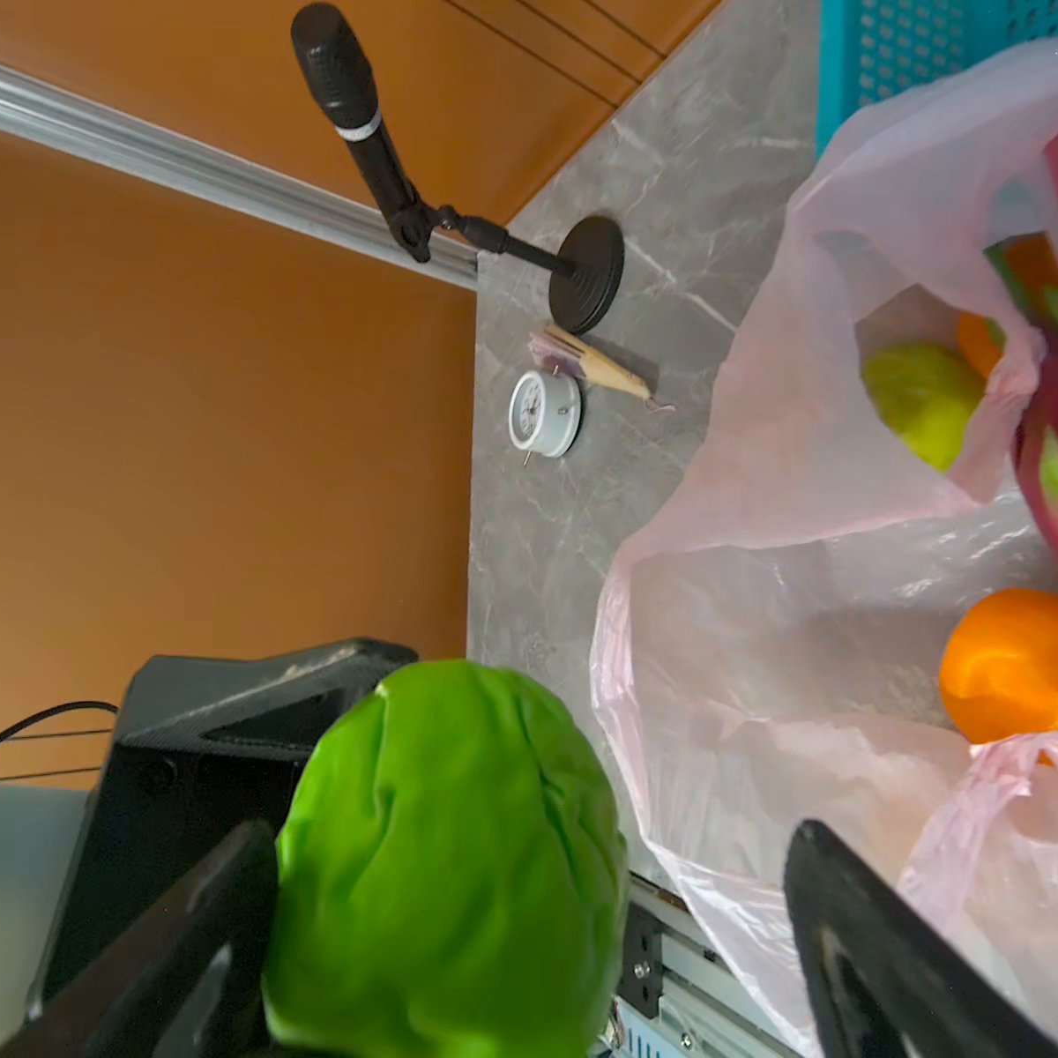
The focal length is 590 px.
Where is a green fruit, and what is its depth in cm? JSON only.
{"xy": [454, 857], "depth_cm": 8.7}
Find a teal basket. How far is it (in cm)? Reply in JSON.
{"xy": [895, 46], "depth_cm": 32.1}
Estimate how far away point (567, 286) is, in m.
0.653
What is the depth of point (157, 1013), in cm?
6.6
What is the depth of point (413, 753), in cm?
9.6
